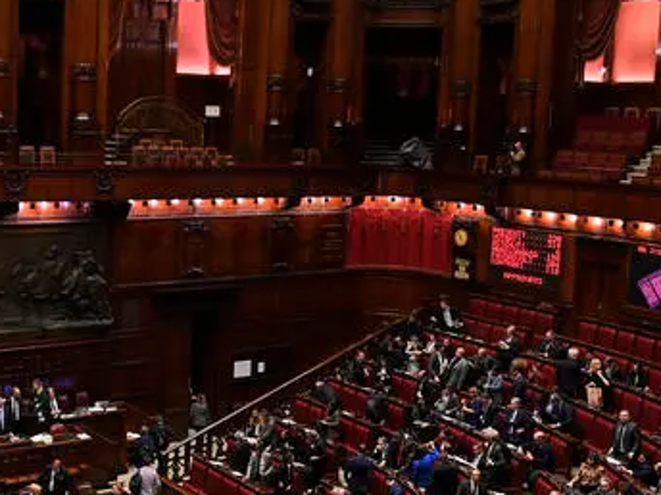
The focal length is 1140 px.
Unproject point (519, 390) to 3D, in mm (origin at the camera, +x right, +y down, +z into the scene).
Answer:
(2820, 2142, 17263)

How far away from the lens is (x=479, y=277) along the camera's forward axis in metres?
23.5

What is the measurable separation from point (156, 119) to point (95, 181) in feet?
12.0

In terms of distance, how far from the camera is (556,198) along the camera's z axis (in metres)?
21.5

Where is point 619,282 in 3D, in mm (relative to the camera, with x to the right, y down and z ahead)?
(5150, 638, 20785)

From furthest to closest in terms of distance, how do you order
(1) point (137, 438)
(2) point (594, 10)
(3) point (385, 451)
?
(2) point (594, 10), (1) point (137, 438), (3) point (385, 451)

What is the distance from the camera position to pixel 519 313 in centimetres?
2187

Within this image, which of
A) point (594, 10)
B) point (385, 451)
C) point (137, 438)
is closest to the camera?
point (385, 451)

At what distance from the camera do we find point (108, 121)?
2369 cm

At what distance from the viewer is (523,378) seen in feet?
58.2

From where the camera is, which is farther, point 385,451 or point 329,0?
point 329,0

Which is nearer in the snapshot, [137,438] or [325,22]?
[137,438]

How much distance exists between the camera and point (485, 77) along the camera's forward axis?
25.0 m

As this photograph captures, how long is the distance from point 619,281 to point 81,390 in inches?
394

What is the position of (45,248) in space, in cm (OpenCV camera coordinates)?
(-522, 2, 2057)

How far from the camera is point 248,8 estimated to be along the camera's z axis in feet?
80.3

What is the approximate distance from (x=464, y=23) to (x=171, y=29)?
629cm

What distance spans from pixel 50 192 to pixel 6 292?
6.52ft

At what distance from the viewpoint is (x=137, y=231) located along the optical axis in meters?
21.5

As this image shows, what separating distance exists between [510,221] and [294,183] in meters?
4.35

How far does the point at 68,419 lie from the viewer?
64.2 ft

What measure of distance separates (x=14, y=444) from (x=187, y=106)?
32.2ft

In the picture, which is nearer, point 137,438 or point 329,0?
point 137,438
